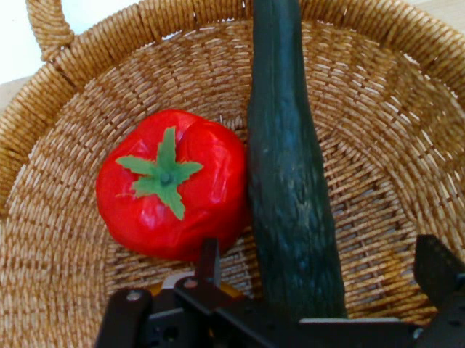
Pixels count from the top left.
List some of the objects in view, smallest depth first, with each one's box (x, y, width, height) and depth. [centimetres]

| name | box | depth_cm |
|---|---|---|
| dark green cucumber | [248, 0, 98, 319] | 17.9 |
| red tomato | [96, 109, 152, 152] | 19.4 |
| wicker basket | [0, 0, 465, 347] | 21.4 |

